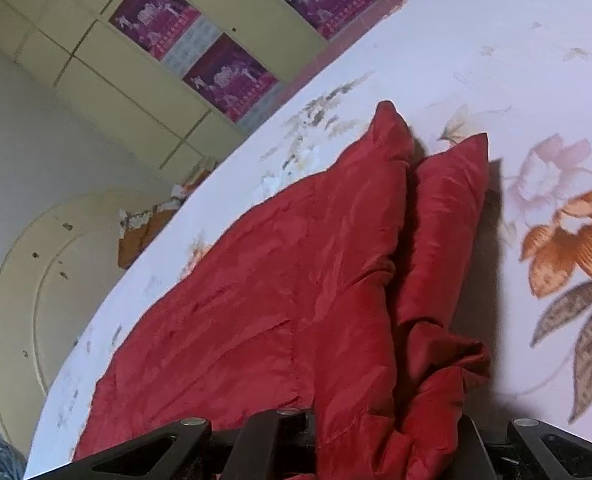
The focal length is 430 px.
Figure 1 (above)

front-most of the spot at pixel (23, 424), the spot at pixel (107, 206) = spot at pixel (23, 424)
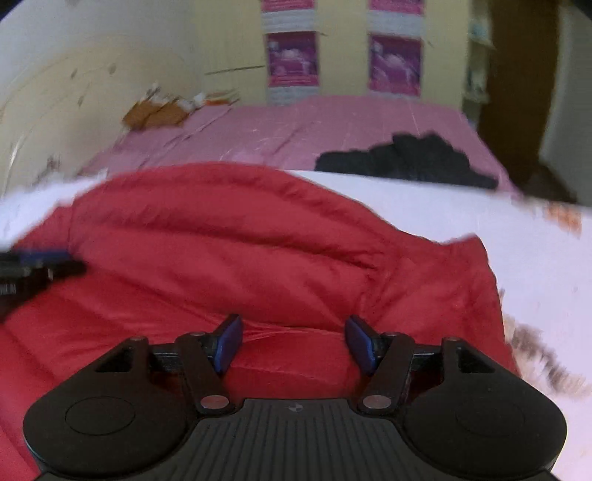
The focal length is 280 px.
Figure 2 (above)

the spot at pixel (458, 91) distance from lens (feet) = 5.0
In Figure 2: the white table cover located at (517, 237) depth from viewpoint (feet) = 0.7
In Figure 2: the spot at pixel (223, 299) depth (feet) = 0.4
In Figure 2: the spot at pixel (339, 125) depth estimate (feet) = 3.6
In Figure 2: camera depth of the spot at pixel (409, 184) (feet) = 0.9
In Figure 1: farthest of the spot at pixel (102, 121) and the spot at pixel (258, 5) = spot at pixel (102, 121)
